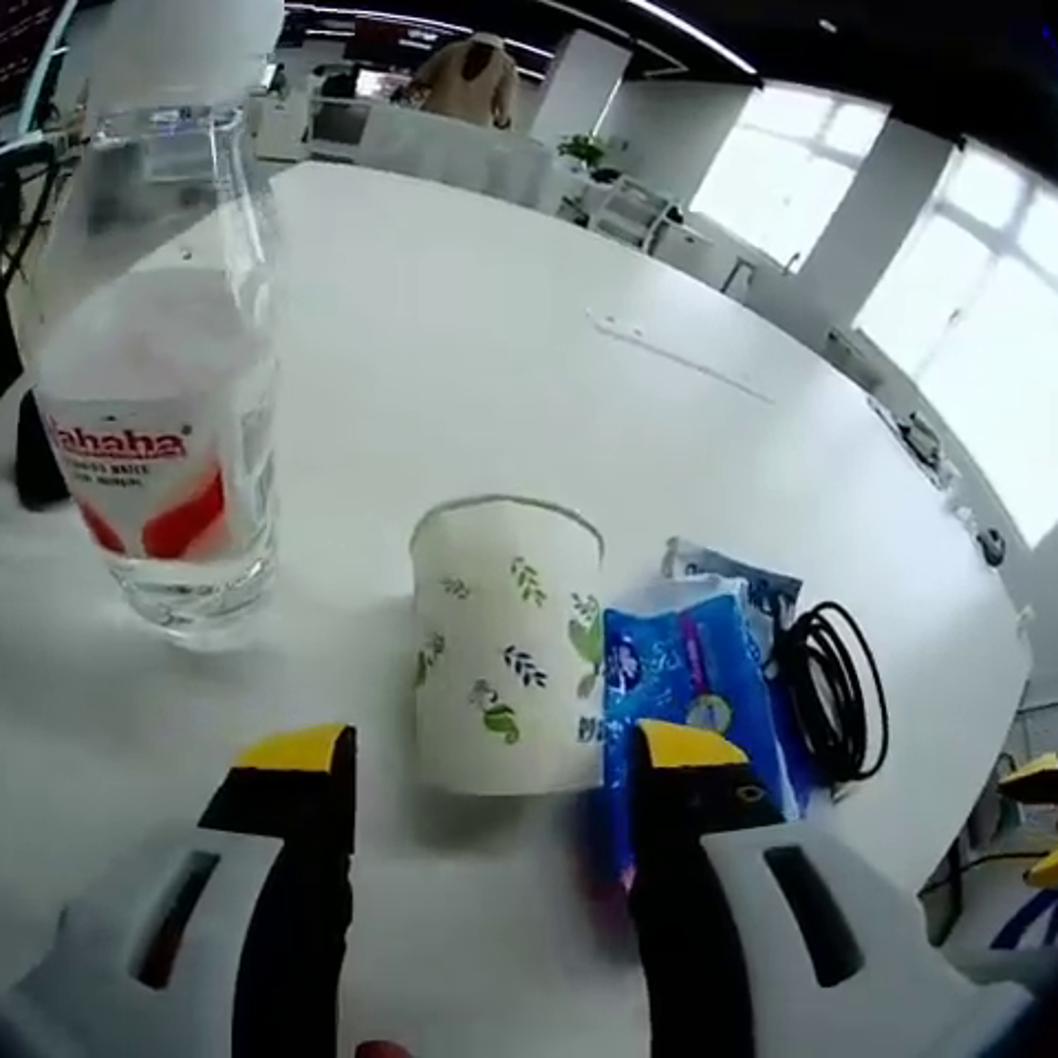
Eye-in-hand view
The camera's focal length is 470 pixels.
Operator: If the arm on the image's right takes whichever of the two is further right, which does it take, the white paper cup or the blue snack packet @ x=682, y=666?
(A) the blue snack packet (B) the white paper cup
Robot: A
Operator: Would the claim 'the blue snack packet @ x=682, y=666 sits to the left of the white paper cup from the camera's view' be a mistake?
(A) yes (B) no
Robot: A
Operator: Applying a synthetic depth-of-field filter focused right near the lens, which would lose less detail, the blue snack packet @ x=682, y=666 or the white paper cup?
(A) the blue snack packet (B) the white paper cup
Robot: B
